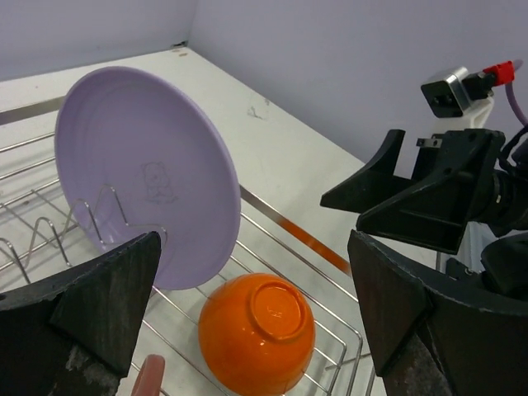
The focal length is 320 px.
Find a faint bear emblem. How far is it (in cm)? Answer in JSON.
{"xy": [160, 193], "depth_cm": 29.3}
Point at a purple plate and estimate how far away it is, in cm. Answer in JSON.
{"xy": [130, 134], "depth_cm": 27.8}
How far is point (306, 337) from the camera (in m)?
0.282
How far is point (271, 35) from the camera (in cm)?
72.5
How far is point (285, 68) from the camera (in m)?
0.744
